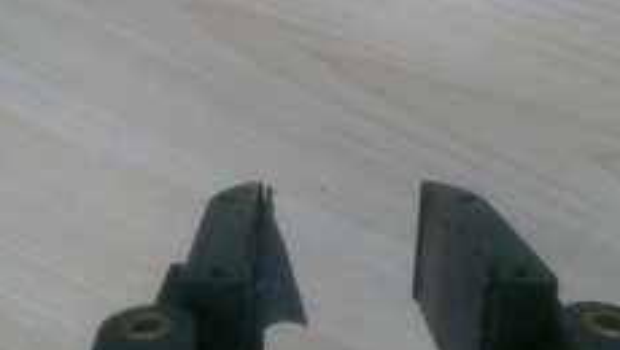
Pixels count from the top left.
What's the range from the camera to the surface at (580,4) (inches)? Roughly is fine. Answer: It's about 8 inches away.
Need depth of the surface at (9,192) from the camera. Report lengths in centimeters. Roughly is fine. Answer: Depth: 18 centimeters.
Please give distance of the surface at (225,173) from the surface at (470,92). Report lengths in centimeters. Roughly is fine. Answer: roughly 8 centimeters
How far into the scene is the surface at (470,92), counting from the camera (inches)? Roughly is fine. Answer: It's 8 inches away.
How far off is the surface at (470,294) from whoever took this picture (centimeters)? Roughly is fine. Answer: Somewhere near 8 centimeters.
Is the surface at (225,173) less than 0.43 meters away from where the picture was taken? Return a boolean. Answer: true
